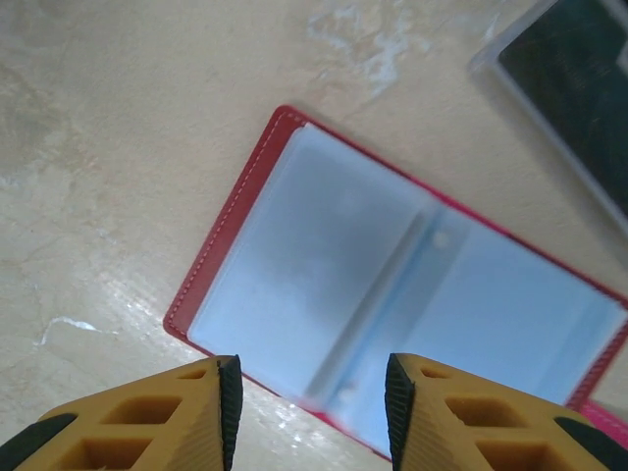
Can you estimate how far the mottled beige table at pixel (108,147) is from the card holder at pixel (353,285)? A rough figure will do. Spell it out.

twelve centimetres

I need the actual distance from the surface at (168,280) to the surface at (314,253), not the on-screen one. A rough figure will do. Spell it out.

six centimetres

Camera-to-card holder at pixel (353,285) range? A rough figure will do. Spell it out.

sixteen centimetres

